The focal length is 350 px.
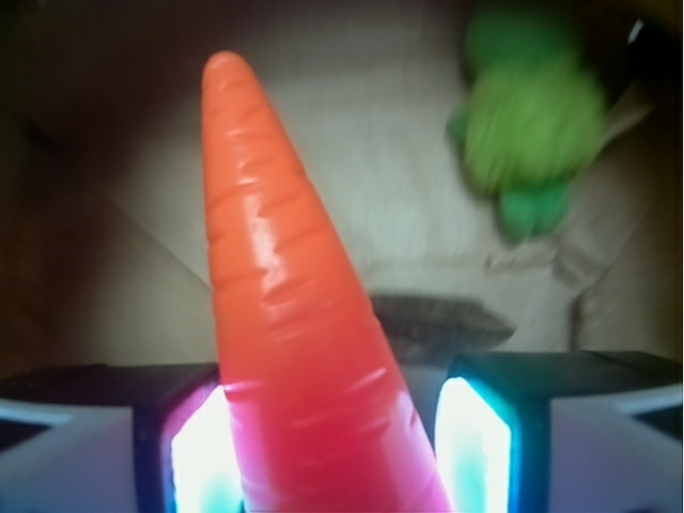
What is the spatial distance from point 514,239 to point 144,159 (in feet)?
0.513

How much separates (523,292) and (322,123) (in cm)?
10.8

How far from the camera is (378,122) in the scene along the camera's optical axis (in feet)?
0.486

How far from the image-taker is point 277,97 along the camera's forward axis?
14.8cm

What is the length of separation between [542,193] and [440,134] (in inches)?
1.85

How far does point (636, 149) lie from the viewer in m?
0.138

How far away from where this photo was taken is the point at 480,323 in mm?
139

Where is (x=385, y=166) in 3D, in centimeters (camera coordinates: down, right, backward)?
(-4.0, 2.5, -14.8)

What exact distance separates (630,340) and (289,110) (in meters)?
0.170

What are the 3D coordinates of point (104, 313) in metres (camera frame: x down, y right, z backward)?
(0.021, -0.091, -0.141)

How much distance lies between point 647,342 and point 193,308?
186 mm

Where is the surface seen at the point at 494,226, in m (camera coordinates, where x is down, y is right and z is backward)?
(-0.015, 0.070, -0.143)

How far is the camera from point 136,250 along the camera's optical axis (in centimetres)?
14.3

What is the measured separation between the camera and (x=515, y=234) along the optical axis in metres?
0.140

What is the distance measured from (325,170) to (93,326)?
0.380 feet

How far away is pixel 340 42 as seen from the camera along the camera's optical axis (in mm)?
145

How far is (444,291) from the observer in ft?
0.463

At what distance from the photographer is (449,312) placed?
140 mm
